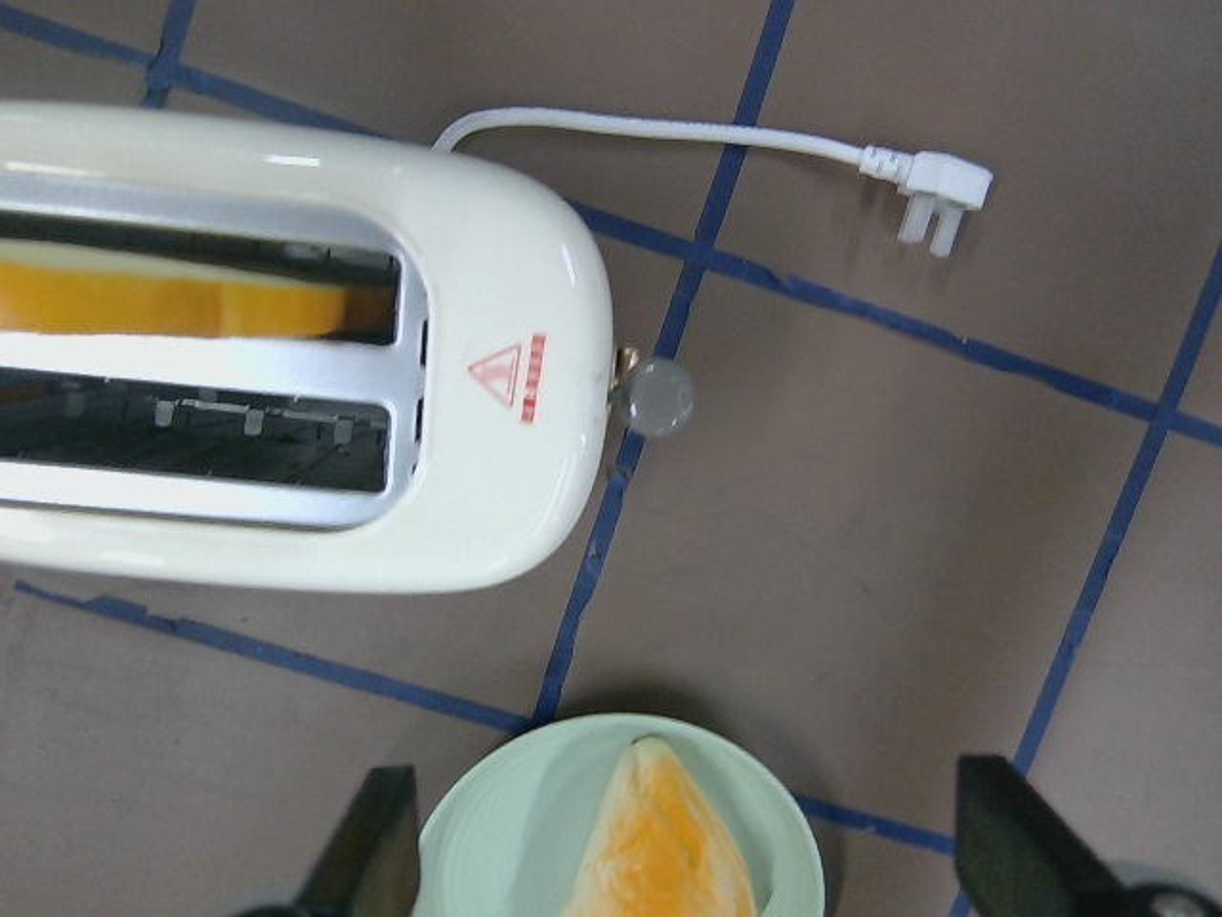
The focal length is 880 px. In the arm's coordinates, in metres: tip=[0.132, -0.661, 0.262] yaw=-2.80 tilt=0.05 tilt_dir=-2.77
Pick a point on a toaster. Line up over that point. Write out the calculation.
Toaster: at (487, 480)
Where the gripper would land: (615, 533)
Gap right in the image ≈ -0.042 m
Gap up in the image ≈ 0.046 m
Image right, in the arm's axes = (cos(yaw), sin(yaw)) = (cos(-2.80), sin(-2.80)) = (-0.942, -0.335)
Image up, in the arm's axes = (-sin(yaw), cos(yaw)) = (0.335, -0.942)
Move = gap right × image right + gap up × image up = -0.042 × (-0.942, -0.335) + 0.046 × (0.335, -0.942) = (0.055, -0.029) m
Goal = tip + move = (0.132, -0.661) + (0.055, -0.029) = (0.187, -0.690) m
Length of the move = √(0.055² + (-0.029)²) = 0.062 m
Lined up before the move (within 0.02 m)? 0.062 ≥ 0.02, so no
